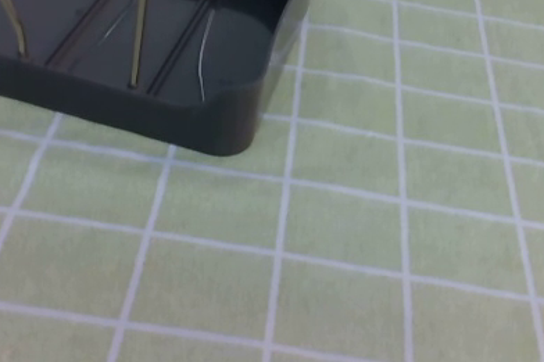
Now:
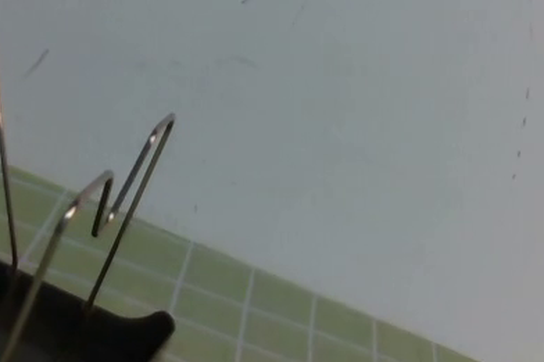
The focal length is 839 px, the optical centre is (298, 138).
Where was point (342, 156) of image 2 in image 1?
out of view
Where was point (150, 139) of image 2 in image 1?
out of view
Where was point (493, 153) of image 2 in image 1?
out of view
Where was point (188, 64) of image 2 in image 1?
out of view
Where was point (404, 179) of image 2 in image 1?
out of view
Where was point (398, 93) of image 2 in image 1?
out of view
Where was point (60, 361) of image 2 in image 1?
[210, 0]
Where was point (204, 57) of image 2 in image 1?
out of view
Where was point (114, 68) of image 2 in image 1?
out of view
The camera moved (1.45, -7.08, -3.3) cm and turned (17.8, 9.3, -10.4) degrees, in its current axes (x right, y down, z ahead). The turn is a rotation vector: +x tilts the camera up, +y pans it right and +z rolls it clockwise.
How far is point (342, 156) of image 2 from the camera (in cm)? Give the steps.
Same point in image 1: out of view, so can't triangulate
Depth by eye ≈ 58.5 cm
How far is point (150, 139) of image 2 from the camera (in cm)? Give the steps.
Same point in image 1: out of view, so can't triangulate
Depth by eye ≈ 58.9 cm
